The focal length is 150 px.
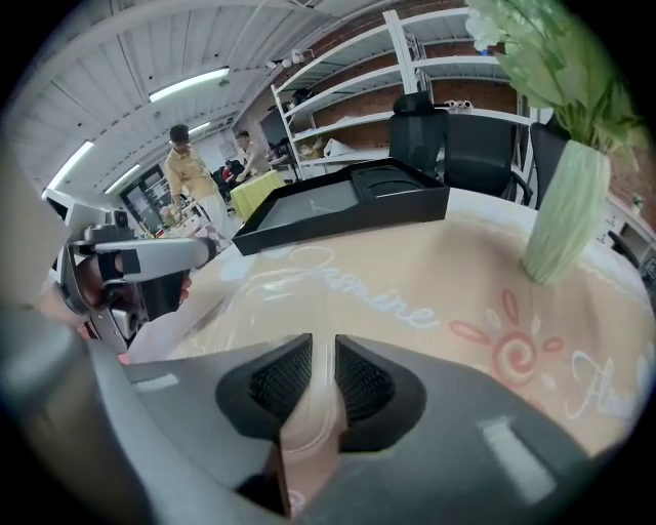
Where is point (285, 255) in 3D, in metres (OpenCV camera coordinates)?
(-0.052, -0.004, 0.202)

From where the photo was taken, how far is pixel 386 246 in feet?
0.55

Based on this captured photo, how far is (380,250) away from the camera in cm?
16.4

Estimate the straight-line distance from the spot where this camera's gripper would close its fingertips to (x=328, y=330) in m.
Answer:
0.01

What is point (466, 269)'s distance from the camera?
115 mm

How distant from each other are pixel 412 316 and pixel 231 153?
7.15m

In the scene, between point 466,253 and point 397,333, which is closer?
point 397,333

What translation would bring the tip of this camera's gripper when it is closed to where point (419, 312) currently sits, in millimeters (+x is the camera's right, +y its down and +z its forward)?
(81, -12, -1)

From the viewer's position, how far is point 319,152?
84.30 inches

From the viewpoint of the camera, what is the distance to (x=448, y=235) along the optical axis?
15.1 cm

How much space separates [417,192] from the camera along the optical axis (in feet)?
0.50

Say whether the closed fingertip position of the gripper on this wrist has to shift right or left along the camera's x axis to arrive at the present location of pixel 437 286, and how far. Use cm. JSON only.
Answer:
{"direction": "right", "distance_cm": 10.4}

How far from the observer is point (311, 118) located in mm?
2202

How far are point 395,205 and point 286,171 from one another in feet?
14.21

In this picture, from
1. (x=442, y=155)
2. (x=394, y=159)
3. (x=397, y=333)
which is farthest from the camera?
(x=442, y=155)

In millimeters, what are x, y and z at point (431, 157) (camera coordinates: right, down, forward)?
(702, -672, 794)

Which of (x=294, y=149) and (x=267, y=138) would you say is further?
(x=267, y=138)

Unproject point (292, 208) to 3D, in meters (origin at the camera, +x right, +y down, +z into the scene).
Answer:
(-0.065, -0.102, 0.302)

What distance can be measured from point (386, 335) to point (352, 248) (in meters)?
0.10

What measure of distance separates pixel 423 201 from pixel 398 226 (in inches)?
1.72

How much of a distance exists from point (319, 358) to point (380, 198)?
0.551ft

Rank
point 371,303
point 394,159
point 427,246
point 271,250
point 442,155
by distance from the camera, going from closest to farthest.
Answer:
point 371,303
point 427,246
point 271,250
point 394,159
point 442,155

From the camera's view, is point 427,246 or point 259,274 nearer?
point 427,246

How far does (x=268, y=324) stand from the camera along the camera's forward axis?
13.5 centimetres

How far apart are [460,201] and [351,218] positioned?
18.9cm

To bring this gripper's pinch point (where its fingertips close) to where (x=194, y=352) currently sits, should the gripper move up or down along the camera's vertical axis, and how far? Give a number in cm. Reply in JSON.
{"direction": "down", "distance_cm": 5.0}

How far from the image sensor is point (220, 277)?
210 millimetres
